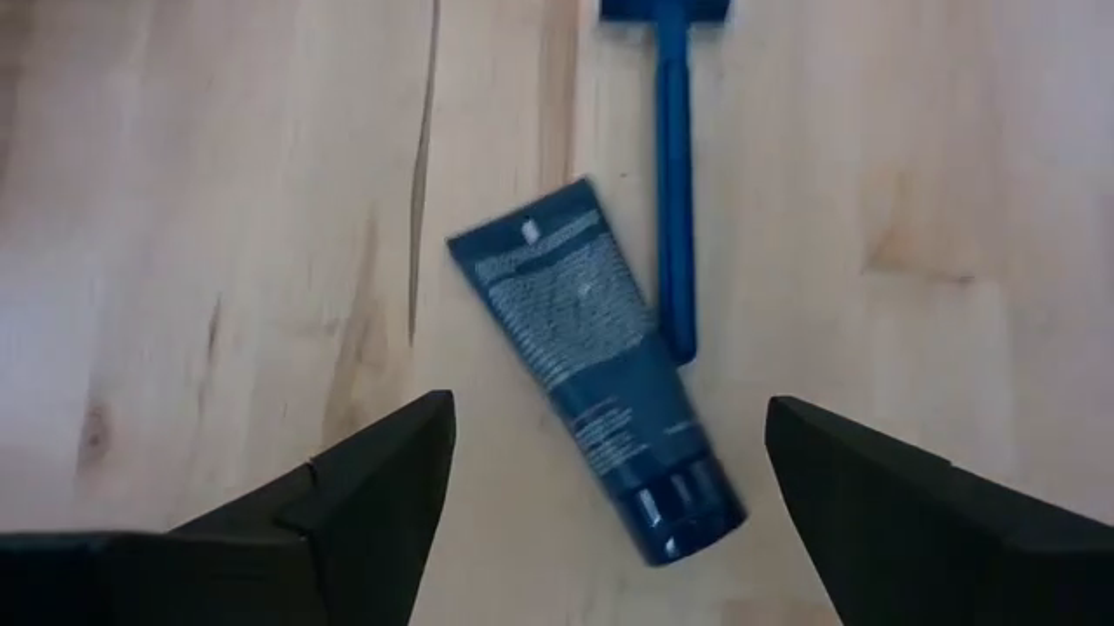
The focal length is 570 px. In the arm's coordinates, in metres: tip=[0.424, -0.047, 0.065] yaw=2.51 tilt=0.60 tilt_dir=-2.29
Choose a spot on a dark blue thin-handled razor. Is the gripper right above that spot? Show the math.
Dark blue thin-handled razor: pixel (679, 280)
Spot straight below the gripper: (594, 427)
Offset right in the image ≈ 0.026 m
Offset up in the image ≈ 0.041 m
Image right, in the arm's axes = (cos(yaw), sin(yaw)) = (cos(2.51), sin(2.51)) = (-0.807, 0.590)
Image up, in the arm's axes = (-sin(yaw), cos(yaw)) = (-0.590, -0.807)
Move = offset right × image right + offset up × image up = 0.026 × (-0.807, 0.590) + 0.041 × (-0.590, -0.807) = (-0.045, -0.018) m
Target = tip + move = (0.424, -0.047) + (-0.045, -0.018) = (0.379, -0.065) m
Length of the move = √((-0.045)² + (-0.018)²) = 0.048 m
Lined up (within 0.02 m)? 0.048 ≥ 0.02, so no
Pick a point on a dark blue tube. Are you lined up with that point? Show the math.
Dark blue tube: pixel (540, 259)
Spot straight below the gripper: (594, 427)
Offset right in the image ≈ -0.014 m
Offset up in the image ≈ 0.049 m
Image right, in the arm's axes = (cos(yaw), sin(yaw)) = (cos(2.51), sin(2.51)) = (-0.807, 0.590)
Image up, in the arm's axes = (-sin(yaw), cos(yaw)) = (-0.590, -0.807)
Move = offset right × image right + offset up × image up = -0.014 × (-0.807, 0.590) + 0.049 × (-0.590, -0.807) = (-0.018, -0.048) m
Target = tip + move = (0.424, -0.047) + (-0.018, -0.048) = (0.406, -0.095) m
Length of the move = √((-0.018)² + (-0.048)²) = 0.051 m
Lined up (within 0.02 m)? 0.051 ≥ 0.02, so no
